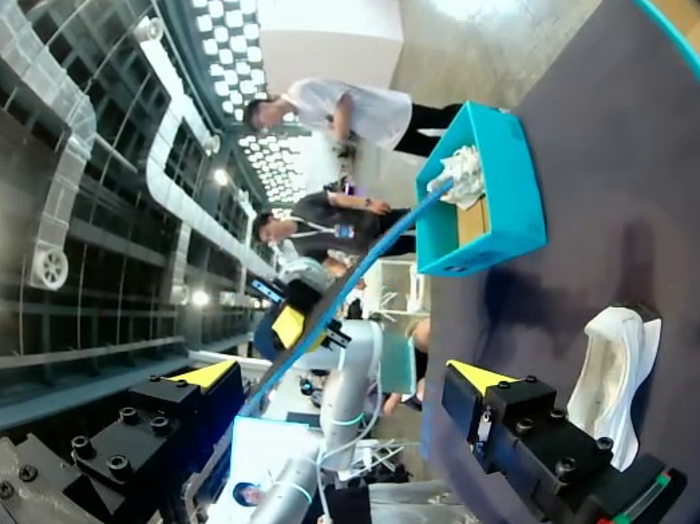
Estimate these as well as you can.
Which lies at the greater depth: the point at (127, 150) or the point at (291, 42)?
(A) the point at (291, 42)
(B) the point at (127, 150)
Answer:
(A)
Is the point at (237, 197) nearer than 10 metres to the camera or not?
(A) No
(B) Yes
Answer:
(B)
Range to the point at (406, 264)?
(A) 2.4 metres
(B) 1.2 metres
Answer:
(A)
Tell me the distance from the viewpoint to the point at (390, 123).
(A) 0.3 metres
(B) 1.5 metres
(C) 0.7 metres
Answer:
(B)
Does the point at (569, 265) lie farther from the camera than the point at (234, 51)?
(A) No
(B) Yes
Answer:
(A)
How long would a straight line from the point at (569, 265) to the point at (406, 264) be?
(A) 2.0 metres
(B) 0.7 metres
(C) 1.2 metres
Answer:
(A)
